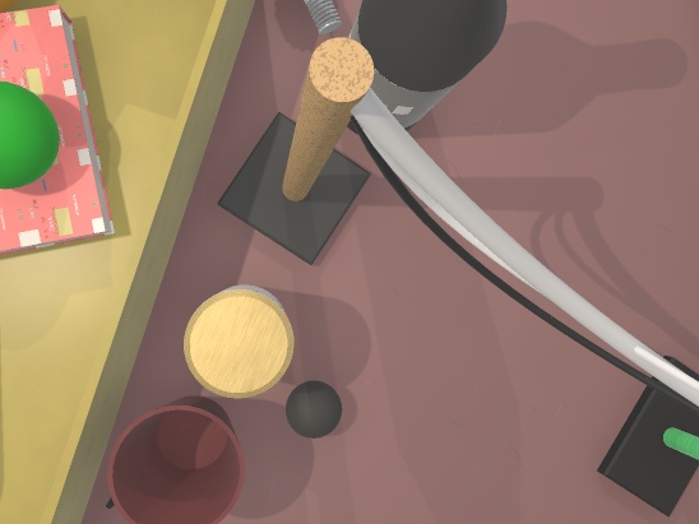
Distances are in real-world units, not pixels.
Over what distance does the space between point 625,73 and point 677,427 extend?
299mm

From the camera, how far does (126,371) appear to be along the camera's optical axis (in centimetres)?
49.2

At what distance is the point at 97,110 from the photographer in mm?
511

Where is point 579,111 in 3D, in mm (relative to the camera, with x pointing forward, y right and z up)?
(562, 193, 126)

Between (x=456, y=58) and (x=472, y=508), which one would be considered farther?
(x=472, y=508)

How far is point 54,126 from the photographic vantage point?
43.9cm

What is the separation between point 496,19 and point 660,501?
0.42 meters

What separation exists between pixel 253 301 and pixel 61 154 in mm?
190

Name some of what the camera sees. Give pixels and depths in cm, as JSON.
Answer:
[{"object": "ball", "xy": [313, 409], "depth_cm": 49.0}, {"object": "cup", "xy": [177, 469], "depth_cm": 51.0}]

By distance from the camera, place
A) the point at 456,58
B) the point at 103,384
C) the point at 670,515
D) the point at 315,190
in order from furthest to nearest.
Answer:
the point at 670,515, the point at 315,190, the point at 103,384, the point at 456,58

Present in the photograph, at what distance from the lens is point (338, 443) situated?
0.53m

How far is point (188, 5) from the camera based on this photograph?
1.705ft

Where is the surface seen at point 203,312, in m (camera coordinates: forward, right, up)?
(0.402, -0.087, -0.030)

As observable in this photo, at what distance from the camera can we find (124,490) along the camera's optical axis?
1.413 feet

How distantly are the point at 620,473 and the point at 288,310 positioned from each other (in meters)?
0.30

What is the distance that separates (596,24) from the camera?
0.56 m

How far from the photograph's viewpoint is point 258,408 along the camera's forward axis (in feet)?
1.73

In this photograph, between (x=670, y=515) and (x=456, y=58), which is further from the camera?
(x=670, y=515)
